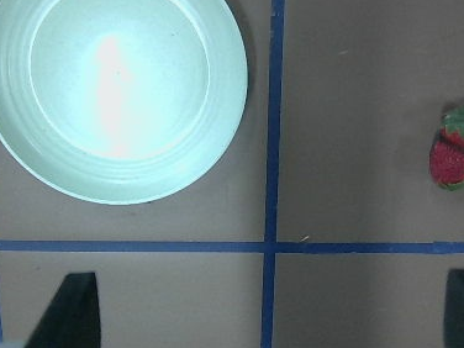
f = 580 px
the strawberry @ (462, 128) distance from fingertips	32.0 centimeters
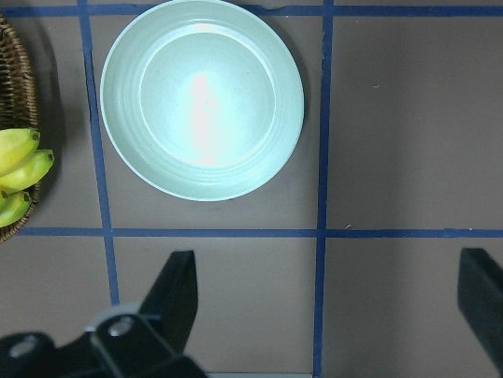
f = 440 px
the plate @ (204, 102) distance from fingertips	31.6 centimeters
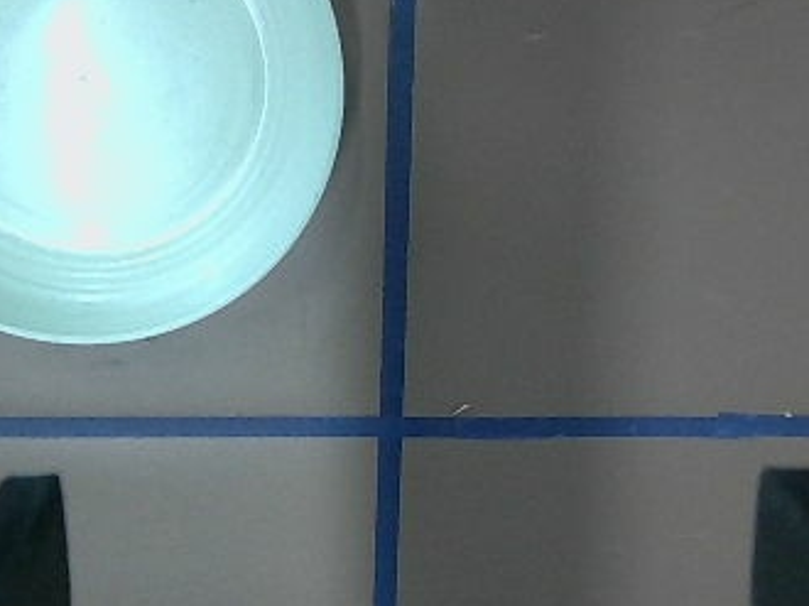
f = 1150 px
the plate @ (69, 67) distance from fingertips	30.9 centimeters
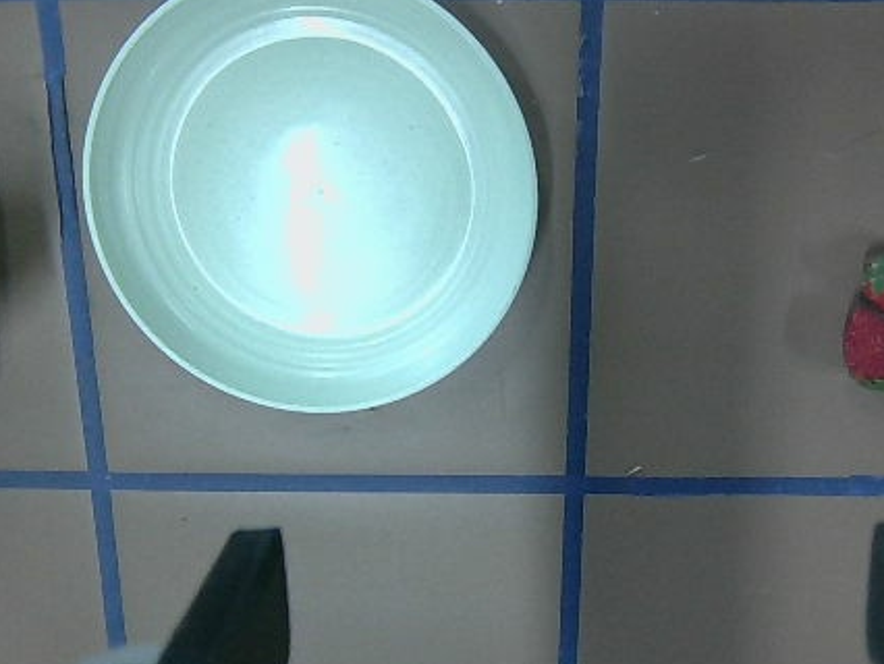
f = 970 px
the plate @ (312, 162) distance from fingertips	31.3 centimeters
